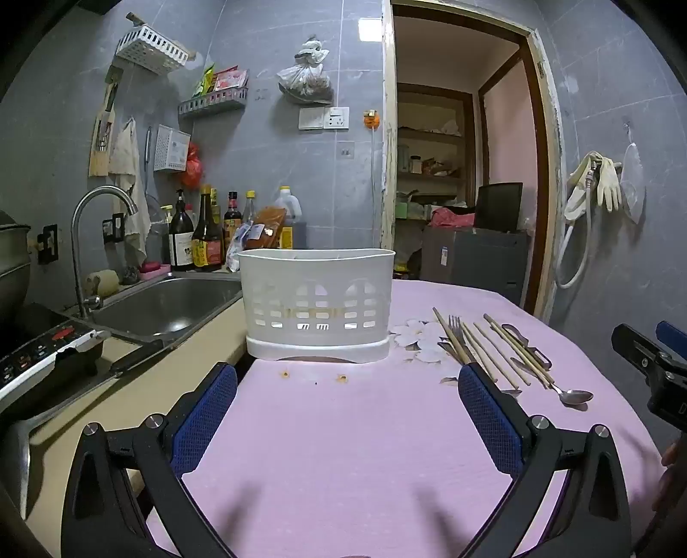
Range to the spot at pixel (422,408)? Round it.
0.2m.
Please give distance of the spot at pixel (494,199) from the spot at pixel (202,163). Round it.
1.6m.
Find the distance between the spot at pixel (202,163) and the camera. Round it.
0.8m.
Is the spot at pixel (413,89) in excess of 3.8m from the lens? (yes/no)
No.
